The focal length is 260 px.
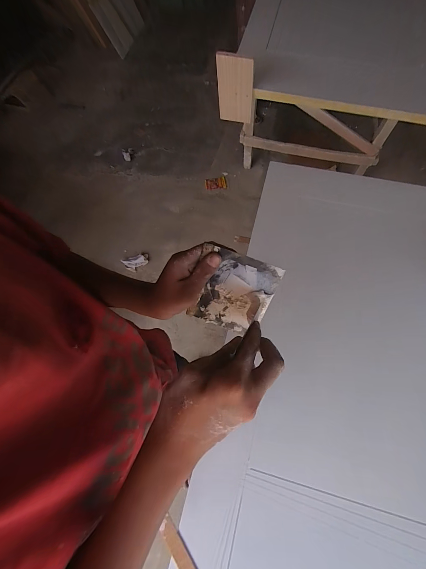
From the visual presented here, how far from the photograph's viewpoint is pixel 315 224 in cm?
74.2

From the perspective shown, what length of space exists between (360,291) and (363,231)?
0.181 meters

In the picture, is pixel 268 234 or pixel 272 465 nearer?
pixel 272 465

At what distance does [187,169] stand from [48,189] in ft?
3.571

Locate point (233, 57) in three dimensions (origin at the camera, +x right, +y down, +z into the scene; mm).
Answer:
(70, -756, 789)

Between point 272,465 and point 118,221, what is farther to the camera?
point 118,221

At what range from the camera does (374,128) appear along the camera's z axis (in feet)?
4.089

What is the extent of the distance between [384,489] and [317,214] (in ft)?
2.196

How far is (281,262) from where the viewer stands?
793 mm

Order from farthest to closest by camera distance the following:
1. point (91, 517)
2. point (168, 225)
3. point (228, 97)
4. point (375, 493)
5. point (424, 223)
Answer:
point (168, 225), point (228, 97), point (424, 223), point (375, 493), point (91, 517)

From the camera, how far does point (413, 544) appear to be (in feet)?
1.707

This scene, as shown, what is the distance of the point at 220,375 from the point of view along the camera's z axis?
0.785ft

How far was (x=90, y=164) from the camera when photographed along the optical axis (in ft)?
6.152

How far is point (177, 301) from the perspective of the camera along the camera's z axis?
0.331 meters

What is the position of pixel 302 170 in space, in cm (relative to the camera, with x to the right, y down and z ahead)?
(27.2, -34.9, 73.0)

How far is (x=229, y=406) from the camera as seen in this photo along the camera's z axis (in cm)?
23.3

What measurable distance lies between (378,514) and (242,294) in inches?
22.69

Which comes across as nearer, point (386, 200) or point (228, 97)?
point (386, 200)

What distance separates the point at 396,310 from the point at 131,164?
188.7 centimetres

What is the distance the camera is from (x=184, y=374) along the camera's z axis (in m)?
0.248

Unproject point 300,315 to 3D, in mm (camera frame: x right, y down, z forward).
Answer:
(269, 89, 772)

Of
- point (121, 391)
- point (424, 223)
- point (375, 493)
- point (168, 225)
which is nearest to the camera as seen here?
point (121, 391)

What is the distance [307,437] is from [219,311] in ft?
1.517
